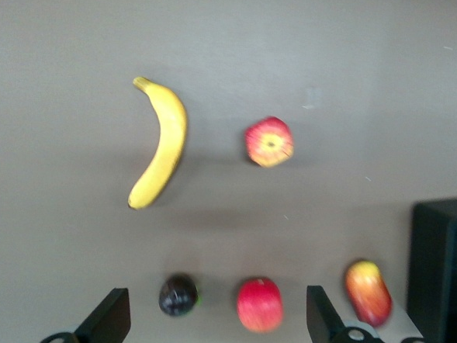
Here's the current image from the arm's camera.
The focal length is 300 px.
Centering the tool tip on the banana at (161, 143) calls for a sideways translation of 9.8cm to the left.
The alignment correction needed for the small dark fruit at (179, 294) in the gripper frame is 8.1cm to the left and 13.8cm down.
With respect to the fingers, the mango at (368, 291) is located on the right.
Weighing the apple at (269, 141) against the pomegranate at (260, 304), the one closer to the hand is the apple.
The approach depth from the fingertips to the banana at (161, 143) is about 26.5cm.
